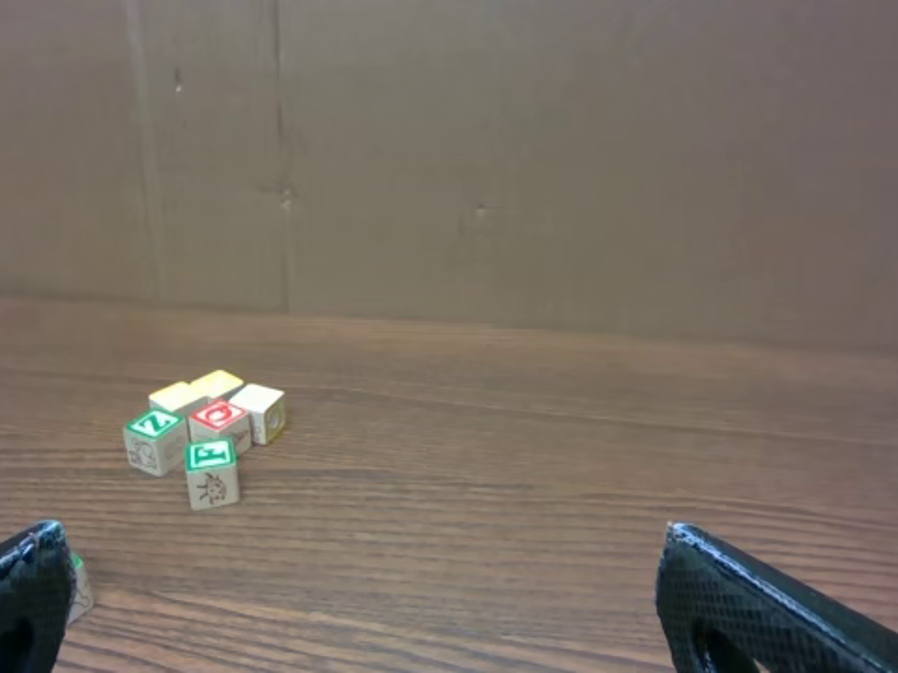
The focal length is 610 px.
What distance along the pointing axis separates the jaws from the white cube at x=223, y=419? Answer: Approximately 27.9 cm.
Should the hand be moved left or right to match up with the white cube at x=223, y=419? Answer: Pretty sure it's left.
